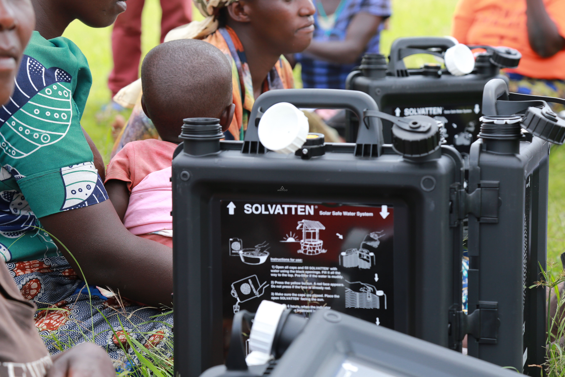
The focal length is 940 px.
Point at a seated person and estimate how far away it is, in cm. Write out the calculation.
Location: (168, 107)
Edge pixels: (129, 229), (202, 41)
Size in the image = √((202 - 129)² + (229 - 41)²) = 202 px
True size ≈ 34.1 cm
Distance from the camera = focal length × true size / size in the image = 940 × 34.1 / 202 = 158.7 cm
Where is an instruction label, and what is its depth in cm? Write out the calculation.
Location: (308, 258)
Edge pixels: (222, 250), (393, 268)
Size in the image = √((393 - 222)² + (268 - 250)²) = 172 px
True size ≈ 21.9 cm
Distance from the camera = focal length × true size / size in the image = 940 × 21.9 / 172 = 119.7 cm
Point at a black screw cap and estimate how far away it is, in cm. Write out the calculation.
Location: (416, 137)
Edge pixels: (392, 142), (439, 132)
Size in the image = √((439 - 392)² + (142 - 132)²) = 48 px
True size ≈ 5.8 cm
Distance from the camera = focal length × true size / size in the image = 940 × 5.8 / 48 = 113.6 cm
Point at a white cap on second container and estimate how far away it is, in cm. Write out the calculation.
Location: (264, 326)
Edge pixels: (256, 350), (273, 303)
Size in the image = √((273 - 256)² + (350 - 303)²) = 50 px
True size ≈ 5.2 cm
Distance from the camera = focal length × true size / size in the image = 940 × 5.2 / 50 = 97.8 cm
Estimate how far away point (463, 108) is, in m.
1.931
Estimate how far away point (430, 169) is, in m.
1.121
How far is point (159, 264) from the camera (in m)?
1.434
